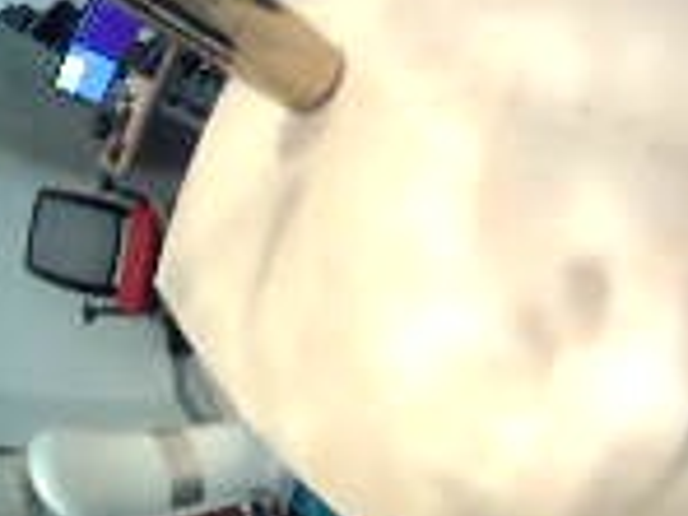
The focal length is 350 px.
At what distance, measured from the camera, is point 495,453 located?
0.740ft

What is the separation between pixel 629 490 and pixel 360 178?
14.01 inches

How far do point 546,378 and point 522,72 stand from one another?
0.26 meters

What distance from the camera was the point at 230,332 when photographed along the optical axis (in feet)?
1.61

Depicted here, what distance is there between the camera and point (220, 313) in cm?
51.4

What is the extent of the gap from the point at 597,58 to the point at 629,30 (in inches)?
1.65

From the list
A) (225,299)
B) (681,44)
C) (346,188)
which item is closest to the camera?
(681,44)

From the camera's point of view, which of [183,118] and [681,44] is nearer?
[681,44]

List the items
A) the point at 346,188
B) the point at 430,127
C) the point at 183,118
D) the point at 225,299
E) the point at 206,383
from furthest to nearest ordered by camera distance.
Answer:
1. the point at 183,118
2. the point at 206,383
3. the point at 225,299
4. the point at 346,188
5. the point at 430,127

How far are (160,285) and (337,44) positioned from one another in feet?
1.84

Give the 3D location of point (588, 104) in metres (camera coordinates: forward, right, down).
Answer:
(0.205, 0.180, -0.120)

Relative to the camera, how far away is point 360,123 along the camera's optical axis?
37.6cm

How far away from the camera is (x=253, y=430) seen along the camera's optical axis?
0.44 m

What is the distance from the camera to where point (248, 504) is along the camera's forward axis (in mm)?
463

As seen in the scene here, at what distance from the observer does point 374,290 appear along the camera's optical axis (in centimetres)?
32.4

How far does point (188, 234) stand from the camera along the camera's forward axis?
0.64m

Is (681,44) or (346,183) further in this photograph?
(346,183)

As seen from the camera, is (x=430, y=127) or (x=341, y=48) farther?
(x=341, y=48)

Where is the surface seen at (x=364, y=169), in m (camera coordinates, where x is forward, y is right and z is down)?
(0.357, 0.019, -0.090)

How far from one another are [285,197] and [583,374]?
37.3 centimetres

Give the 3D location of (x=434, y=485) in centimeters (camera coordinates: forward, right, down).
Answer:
(25.7, 6.0, 19.0)

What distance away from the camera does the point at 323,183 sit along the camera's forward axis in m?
0.40
